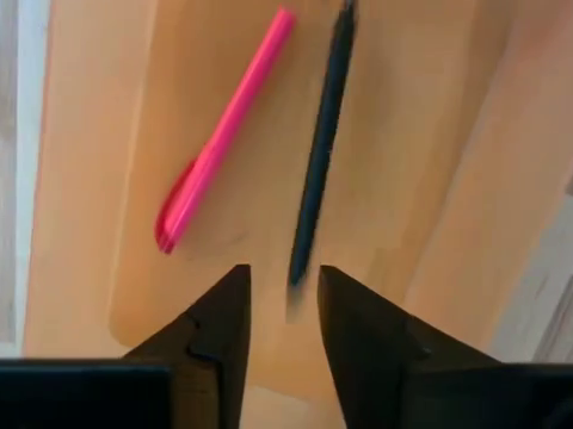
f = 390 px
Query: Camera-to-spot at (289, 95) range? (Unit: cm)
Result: around 19 centimetres
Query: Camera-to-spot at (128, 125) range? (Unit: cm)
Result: around 20 centimetres
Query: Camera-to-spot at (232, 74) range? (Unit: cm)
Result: around 19 centimetres
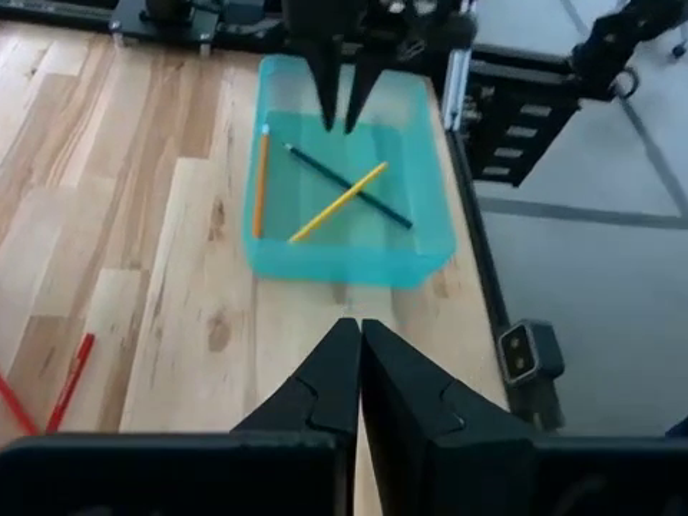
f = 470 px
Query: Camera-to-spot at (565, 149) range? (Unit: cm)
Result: around 210 centimetres
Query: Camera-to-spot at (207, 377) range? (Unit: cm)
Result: around 37 centimetres
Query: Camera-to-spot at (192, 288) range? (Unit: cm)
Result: around 41 centimetres
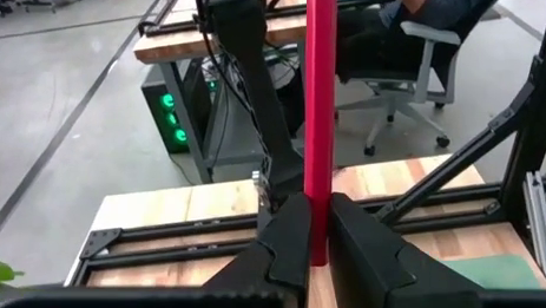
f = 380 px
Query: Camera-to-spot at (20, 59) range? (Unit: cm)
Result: around 434 centimetres
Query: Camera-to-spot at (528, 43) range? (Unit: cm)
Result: around 281 centimetres
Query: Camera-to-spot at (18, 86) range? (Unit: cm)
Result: around 376 centimetres
